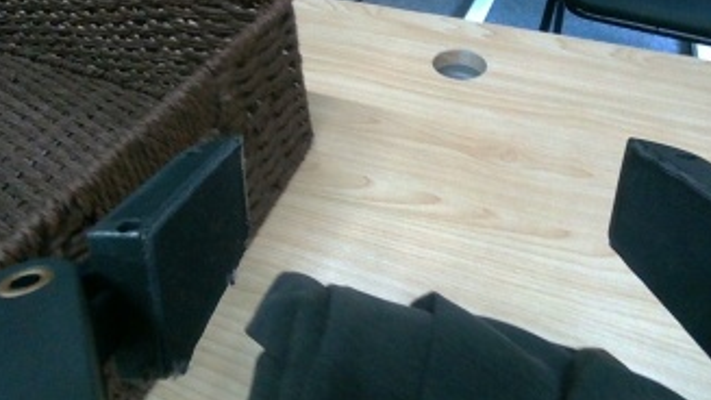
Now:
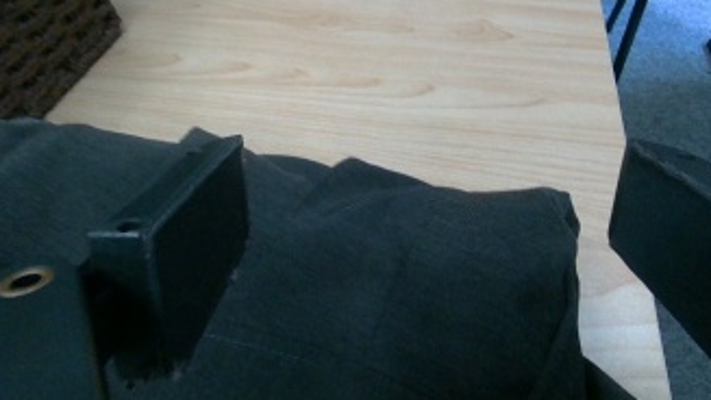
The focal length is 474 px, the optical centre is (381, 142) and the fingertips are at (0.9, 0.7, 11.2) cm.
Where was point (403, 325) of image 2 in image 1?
out of view
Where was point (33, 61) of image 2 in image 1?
[259, 185]
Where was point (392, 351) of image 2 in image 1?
out of view
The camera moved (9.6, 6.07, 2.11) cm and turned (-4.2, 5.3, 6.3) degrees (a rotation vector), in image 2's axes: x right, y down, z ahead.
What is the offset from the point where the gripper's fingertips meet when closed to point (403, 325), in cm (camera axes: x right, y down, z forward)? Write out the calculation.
Match in image 1: out of view, so can't triangulate
Estimated depth ≈ 13.9 cm
Right of the camera = (x − centre x) × depth ÷ focal length = (403 − 381) × 13.9 ÷ 474 = 0.6 cm
Down from the camera = (y − centre y) × depth ÷ focal length = (325 − 142) × 13.9 ÷ 474 = 5.4 cm
Offset = (right, down, depth) − fingertips = (0.6, 5.4, 13.9) − (0.9, 0.7, 11.2) = (-0.3, 4.7, 2.7) cm
Would closing now pinch that exact spot? no
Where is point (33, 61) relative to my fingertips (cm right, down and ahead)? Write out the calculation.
Match in image 1: (259, 185)
Lens distortion: small
Without the rotation = (259, 185) rotated by (4.2, -5.3, -6.3) degrees = (216, 167)
Disparity in x = 216 − 33 = 183 px
Pixels from centre = 216 − 381 = -165 px
Depth = (focal length × move right − pixels from centre × move ahead) ÷ disparity = (474 × 9.6 − (-165) × 2.11) ÷ 183 = (4550.4 − (-348.15)) ÷ 183 = 4898.55 ÷ 183 = 26.8 cm
Right of the camera ≈ -19.9 cm
Down from the camera ≈ -4.6 cm
Offset = (right, down, depth) − fingertips = (-19.9, -4.6, 26.8) − (0.9, 0.7, 11.2) = (-20.8, -5.3, 15.6) cm
Would closing now pinch that exact spot? no
